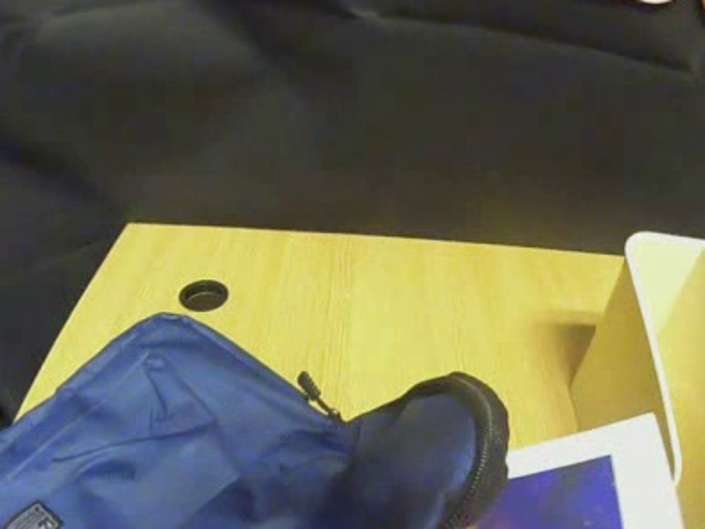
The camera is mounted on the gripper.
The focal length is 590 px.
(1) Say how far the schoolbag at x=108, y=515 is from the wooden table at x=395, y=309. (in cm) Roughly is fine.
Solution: 40 centimeters
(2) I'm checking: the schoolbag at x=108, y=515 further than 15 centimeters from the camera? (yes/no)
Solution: Yes
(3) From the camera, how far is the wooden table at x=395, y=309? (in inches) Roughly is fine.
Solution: 25 inches
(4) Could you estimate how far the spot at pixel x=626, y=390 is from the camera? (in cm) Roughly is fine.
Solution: 41 centimeters
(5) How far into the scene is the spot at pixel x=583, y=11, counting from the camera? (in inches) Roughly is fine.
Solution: 18 inches
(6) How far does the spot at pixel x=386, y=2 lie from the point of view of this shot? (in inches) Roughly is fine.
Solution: 19 inches
